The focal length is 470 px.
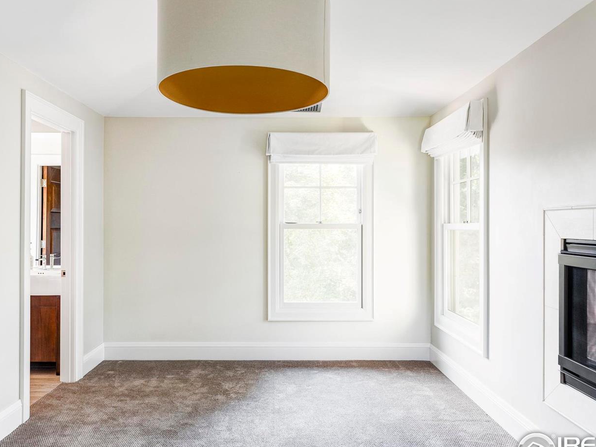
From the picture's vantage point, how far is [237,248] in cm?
448

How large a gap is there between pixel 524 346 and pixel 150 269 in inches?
125

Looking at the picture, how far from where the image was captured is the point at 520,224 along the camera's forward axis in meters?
2.91

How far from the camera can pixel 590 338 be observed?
2.33m

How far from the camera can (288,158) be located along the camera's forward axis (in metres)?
4.45

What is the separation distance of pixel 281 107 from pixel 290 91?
0.11m

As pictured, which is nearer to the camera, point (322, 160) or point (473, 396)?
point (473, 396)

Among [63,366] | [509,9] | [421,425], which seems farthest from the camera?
[63,366]

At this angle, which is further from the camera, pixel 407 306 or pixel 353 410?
pixel 407 306

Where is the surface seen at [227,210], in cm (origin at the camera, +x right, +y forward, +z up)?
(-67, 447, 13)

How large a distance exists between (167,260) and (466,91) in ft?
9.78

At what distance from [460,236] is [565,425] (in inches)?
72.3

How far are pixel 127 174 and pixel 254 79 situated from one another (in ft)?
9.04

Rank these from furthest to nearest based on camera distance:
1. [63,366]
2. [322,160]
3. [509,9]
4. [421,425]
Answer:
1. [322,160]
2. [63,366]
3. [421,425]
4. [509,9]

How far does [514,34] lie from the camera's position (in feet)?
8.82

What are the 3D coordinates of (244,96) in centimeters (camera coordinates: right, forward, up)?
(-25, 220, 59)

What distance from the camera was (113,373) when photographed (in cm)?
403

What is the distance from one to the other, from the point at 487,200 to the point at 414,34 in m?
1.27

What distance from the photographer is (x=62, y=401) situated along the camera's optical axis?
338 cm

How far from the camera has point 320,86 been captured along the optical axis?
79.1 inches

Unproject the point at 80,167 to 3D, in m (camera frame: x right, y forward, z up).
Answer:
(-1.82, 3.89, 0.47)

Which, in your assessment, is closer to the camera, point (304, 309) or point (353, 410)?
point (353, 410)

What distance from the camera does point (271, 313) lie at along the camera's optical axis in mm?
4471
